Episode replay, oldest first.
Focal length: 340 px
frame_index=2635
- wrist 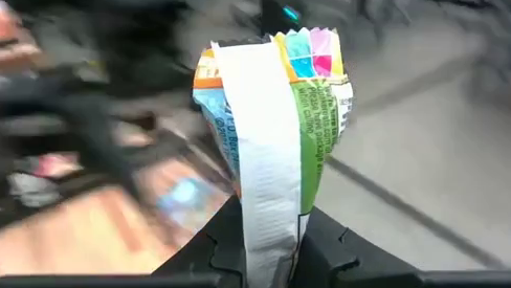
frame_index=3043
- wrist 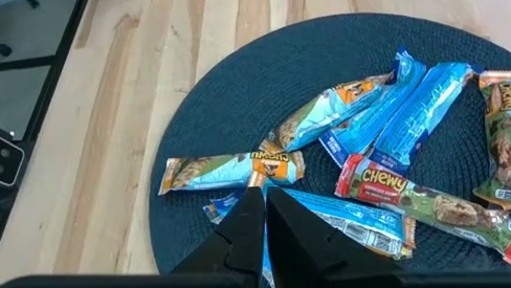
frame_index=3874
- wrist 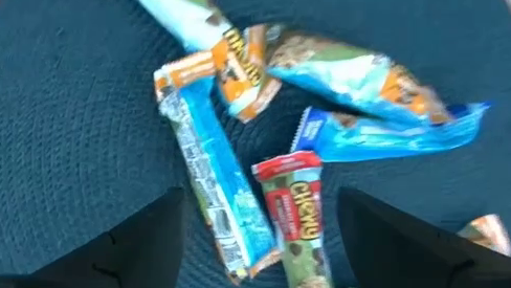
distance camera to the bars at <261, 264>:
0.21m
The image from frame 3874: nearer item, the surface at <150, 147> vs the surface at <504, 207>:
The surface at <150, 147>
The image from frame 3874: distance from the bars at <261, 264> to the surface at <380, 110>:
0.12m
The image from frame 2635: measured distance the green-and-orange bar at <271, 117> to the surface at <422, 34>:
4.45m
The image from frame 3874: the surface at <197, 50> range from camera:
0.18m
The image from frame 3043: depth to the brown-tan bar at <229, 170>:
0.30m
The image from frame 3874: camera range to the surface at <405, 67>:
0.23m
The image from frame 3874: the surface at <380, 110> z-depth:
0.21m
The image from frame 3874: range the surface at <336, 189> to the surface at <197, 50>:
0.12m
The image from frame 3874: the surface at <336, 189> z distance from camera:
0.22m
